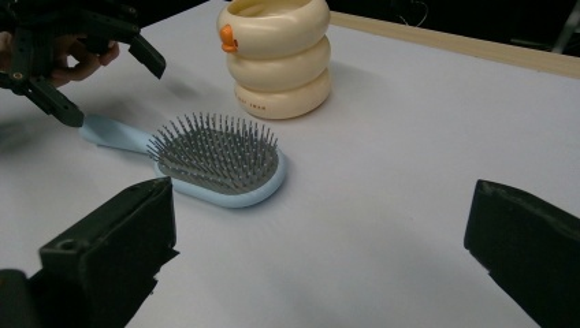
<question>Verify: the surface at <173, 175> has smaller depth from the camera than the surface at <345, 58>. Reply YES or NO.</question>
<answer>YES.</answer>
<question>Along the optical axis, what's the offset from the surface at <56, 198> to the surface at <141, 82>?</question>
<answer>5.4 inches.</answer>
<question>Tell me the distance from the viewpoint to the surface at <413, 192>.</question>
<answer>8.7 inches.</answer>
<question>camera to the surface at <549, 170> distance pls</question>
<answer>8.7 inches.</answer>
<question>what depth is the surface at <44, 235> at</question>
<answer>9.3 inches.</answer>
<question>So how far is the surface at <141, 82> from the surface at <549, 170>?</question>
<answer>17.7 inches.</answer>
